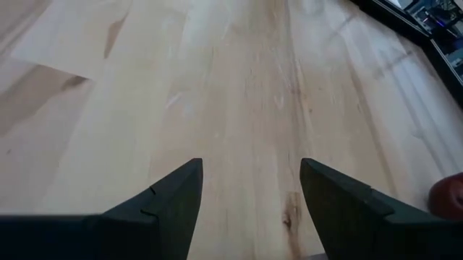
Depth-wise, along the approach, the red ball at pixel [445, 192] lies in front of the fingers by 8.6 cm.
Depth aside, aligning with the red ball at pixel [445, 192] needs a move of 18.9 cm right and 7.6 cm down.
